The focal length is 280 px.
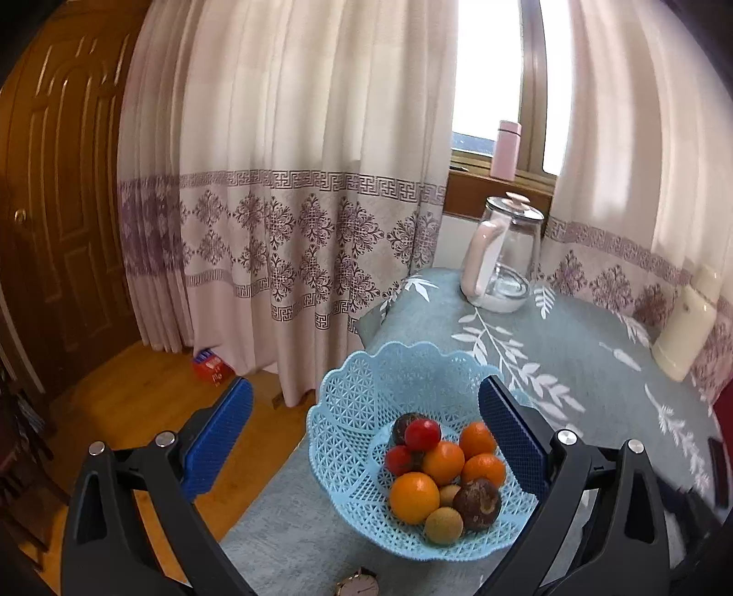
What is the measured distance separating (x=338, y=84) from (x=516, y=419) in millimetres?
747

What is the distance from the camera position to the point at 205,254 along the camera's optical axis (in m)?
1.002

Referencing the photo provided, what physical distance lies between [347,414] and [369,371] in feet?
0.160

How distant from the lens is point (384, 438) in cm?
24.4

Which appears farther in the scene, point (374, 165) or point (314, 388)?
point (314, 388)

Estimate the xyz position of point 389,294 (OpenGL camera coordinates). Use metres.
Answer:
(0.069, 0.017, -0.753)

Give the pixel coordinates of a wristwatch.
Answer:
[356, 585]

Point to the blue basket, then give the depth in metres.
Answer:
(356, 412), 0.248 metres

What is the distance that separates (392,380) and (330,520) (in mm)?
151

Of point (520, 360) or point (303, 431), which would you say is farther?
point (303, 431)

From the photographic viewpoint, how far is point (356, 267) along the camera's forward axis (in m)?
0.765

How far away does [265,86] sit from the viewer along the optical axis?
0.657 meters

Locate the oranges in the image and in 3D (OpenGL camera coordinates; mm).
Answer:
[415, 497], at (37, -140, -163)

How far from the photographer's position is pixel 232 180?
0.784 meters

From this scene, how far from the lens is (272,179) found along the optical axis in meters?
0.672

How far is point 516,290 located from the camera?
0.489 meters

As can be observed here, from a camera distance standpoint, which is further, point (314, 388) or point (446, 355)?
point (314, 388)

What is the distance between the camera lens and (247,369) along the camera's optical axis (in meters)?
1.162

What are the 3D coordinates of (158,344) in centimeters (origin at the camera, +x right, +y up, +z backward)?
(-111.8, -23.6, -122.5)

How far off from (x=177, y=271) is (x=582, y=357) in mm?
1452

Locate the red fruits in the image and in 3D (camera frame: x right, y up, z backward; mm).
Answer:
(421,434), at (45, -106, -202)
